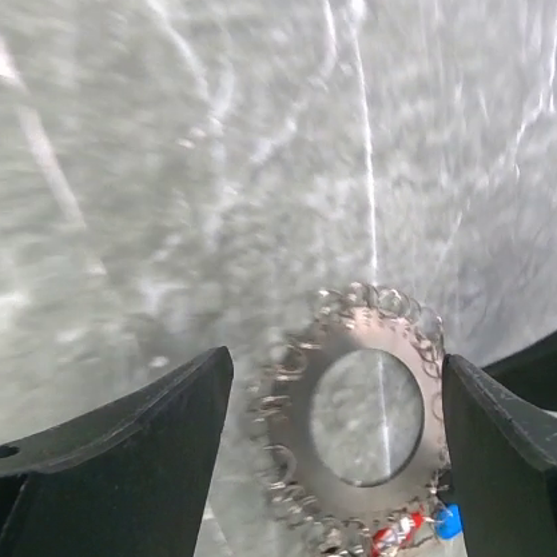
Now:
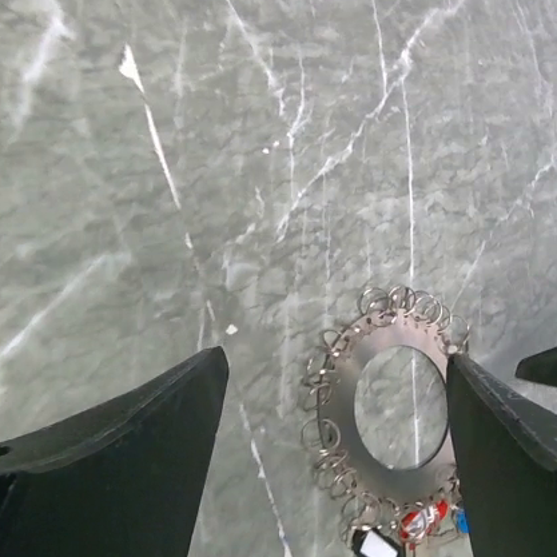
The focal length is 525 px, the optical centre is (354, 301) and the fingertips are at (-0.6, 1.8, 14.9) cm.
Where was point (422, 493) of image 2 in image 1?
[394, 506]
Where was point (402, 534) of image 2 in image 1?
[373, 554]
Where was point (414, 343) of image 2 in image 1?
[379, 345]
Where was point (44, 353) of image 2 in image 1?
out of view
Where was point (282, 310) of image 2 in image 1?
[219, 330]
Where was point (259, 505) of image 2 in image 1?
[208, 548]
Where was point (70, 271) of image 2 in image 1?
out of view
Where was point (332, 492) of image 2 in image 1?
[291, 521]
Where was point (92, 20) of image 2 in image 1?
out of view
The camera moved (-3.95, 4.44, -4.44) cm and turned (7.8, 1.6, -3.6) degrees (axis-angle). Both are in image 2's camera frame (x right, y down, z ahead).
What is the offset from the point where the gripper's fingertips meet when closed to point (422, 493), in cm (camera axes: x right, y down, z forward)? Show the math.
Match in image 1: (394, 506)
Lens distortion: small
With the camera's turn undone = (394, 506) rotated by (-7.8, -1.6, 3.6) degrees = (365, 595)
Shift in y = 595 - 493 = 102 px
Pixels from centre = 595 - 301 = 294 px
Depth = (focal length * move down - pixels from centre * move ahead) / shift = (525 * 4.44 - 294 * (-4.44)) / 102 = (2331 - (-1305.36)) / 102 = 3636.36 / 102 = 35.7 cm
Right of the camera = (x - centre x) * depth / focal length = (422 - 354) * 35.7 / 525 = 4.6 cm
Down from the camera = (y - centre y) * depth / focal length = (493 - 301) * 35.7 / 525 = 13.1 cm
Offset = (right, down, depth) - fingertips = (4.6, 13.1, 35.7) - (-0.6, 1.8, 14.9) = (5.2, 11.3, 20.8) cm
Is that point where the fingertips would close? no
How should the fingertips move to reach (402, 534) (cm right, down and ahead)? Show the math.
Match in image 1: (373, 554)
Lens distortion: small
With the camera's turn undone = (373, 554) rotated by (-7.8, -1.6, 3.6) degrees = (340, 649)
Shift in y = 649 - 534 = 115 px
Pixels from centre = 649 - 301 = 348 px
Depth = (focal length * move down - pixels from centre * move ahead) / shift = (525 * 4.44 - 348 * (-4.44)) / 115 = (2331 - (-1545.12)) / 115 = 3876.12 / 115 = 33.7 cm
Right of the camera = (x - centre x) * depth / focal length = (402 - 354) * 33.7 / 525 = 3.1 cm
Down from the camera = (y - centre y) * depth / focal length = (534 - 301) * 33.7 / 525 = 15.0 cm
Offset = (right, down, depth) - fingertips = (3.1, 15.0, 33.7) - (-0.6, 1.8, 14.9) = (3.7, 13.2, 18.8) cm
Is that point where the fingertips would close? no
